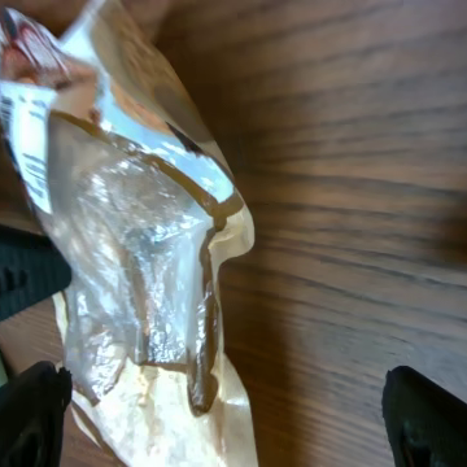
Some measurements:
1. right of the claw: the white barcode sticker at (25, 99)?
no
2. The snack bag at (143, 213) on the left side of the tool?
yes
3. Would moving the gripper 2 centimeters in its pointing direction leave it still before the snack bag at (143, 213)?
yes
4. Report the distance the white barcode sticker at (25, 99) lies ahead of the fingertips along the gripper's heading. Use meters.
0.071 meters
